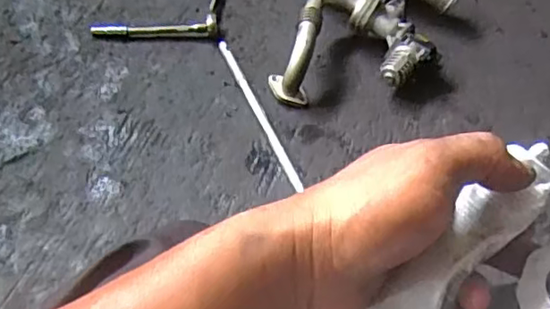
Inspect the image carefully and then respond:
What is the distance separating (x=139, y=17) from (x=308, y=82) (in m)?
0.331

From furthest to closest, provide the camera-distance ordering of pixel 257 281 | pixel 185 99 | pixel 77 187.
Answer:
pixel 185 99, pixel 77 187, pixel 257 281

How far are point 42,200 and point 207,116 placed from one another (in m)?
0.286

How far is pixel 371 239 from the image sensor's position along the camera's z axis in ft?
0.825

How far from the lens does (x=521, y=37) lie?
3.752 feet

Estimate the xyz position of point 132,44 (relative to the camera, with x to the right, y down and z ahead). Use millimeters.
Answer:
(-250, -194, 1036)

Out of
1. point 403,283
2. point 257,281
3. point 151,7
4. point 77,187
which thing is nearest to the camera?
point 257,281

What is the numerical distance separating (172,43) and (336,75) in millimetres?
295

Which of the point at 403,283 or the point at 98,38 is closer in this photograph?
the point at 403,283

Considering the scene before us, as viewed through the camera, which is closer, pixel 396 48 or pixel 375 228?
pixel 375 228

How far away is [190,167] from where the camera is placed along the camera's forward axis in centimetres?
90.4

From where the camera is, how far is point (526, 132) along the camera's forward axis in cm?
99.5

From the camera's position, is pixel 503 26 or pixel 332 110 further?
pixel 503 26

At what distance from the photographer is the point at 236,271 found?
24.5 centimetres

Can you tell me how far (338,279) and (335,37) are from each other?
2.822 ft

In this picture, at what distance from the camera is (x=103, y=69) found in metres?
0.998

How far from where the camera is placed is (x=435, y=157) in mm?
260

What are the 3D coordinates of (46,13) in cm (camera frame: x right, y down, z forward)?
(-41.2, -25.4, 106.2)

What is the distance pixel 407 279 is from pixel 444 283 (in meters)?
0.017

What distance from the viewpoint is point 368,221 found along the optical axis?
24.9 cm

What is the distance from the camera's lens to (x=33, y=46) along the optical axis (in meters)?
1.007

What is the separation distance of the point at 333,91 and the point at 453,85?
214mm

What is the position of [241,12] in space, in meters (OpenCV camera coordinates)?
(-0.062, -0.264, 1.109)
